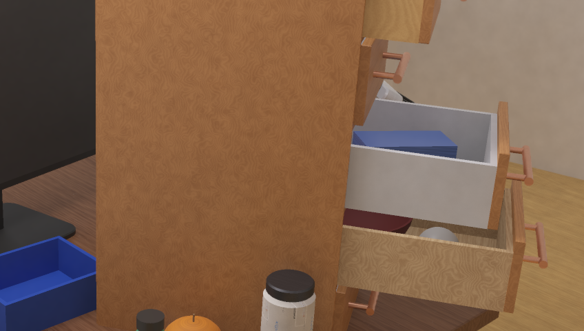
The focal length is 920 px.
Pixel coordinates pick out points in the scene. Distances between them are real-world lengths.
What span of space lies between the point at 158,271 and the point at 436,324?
0.404 meters

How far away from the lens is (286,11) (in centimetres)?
103.8

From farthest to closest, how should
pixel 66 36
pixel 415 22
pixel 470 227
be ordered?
1. pixel 66 36
2. pixel 470 227
3. pixel 415 22

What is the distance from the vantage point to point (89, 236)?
148.4 cm

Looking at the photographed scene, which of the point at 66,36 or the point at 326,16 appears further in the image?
the point at 66,36

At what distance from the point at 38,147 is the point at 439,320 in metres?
0.684

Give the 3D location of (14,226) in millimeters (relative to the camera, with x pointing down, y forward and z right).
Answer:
(98, 1474, -444)

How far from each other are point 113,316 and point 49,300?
3.39 inches

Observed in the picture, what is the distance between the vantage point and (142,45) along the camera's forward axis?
1087 millimetres

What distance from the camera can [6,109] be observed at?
1.395 metres

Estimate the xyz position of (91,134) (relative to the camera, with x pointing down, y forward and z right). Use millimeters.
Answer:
(-52, 1577, -344)

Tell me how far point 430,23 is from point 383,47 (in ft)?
0.583

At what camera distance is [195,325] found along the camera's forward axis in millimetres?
1109

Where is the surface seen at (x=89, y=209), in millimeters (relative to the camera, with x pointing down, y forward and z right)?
(76, 1578, -346)

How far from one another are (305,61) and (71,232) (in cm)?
60.1

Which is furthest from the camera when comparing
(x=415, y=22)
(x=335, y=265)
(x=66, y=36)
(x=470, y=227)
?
(x=66, y=36)

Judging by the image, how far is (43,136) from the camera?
147.7 centimetres

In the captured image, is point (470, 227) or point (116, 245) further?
point (470, 227)

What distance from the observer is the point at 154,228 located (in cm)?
116.7

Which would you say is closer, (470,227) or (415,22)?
(415,22)

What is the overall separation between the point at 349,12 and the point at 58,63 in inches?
24.45

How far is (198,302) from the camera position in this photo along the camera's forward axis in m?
1.190

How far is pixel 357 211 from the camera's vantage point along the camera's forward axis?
1310 mm
